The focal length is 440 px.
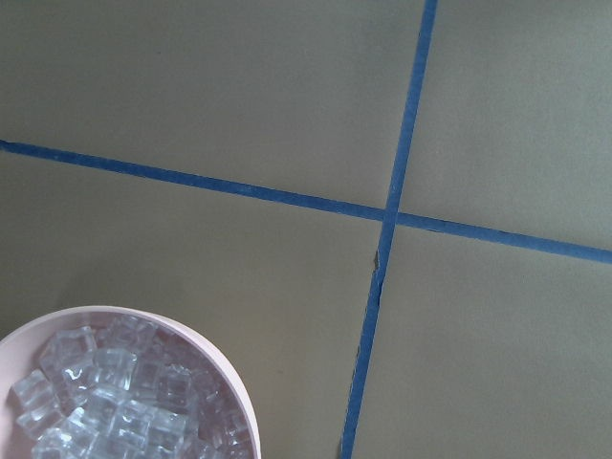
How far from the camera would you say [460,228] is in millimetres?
352

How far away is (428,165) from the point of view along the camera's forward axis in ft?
1.172

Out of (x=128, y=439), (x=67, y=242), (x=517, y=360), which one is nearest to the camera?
(x=128, y=439)

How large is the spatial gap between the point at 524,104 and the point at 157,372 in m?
0.347

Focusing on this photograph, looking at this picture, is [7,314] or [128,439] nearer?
[128,439]

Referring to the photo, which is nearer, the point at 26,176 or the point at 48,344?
the point at 48,344

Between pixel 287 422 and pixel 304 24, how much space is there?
0.328 m

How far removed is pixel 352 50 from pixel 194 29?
13.7 cm

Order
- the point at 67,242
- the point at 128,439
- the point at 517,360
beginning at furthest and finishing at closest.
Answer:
the point at 67,242 → the point at 517,360 → the point at 128,439

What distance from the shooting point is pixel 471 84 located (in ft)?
1.176

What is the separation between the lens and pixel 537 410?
0.340m

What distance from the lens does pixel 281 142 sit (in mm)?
367

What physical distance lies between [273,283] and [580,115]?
280 millimetres

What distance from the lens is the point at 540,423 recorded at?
0.339 metres

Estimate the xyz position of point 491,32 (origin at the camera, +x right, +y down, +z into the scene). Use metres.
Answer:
(0.151, -0.159, 0.360)

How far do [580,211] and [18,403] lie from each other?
1.458ft

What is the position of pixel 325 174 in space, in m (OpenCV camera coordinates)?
(0.015, -0.044, 0.363)

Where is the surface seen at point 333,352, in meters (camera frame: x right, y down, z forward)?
(0.021, 0.100, 0.354)

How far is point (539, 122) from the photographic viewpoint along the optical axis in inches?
13.87

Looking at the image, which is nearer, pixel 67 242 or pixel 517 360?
pixel 517 360

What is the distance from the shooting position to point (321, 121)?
0.366 meters

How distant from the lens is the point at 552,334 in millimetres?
342

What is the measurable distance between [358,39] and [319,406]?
30.1cm
